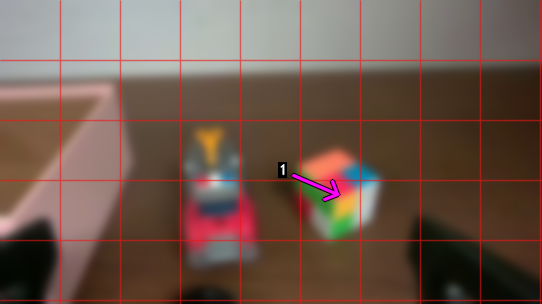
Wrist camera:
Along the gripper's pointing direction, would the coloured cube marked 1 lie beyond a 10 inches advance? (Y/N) N
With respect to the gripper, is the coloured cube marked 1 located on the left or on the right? right
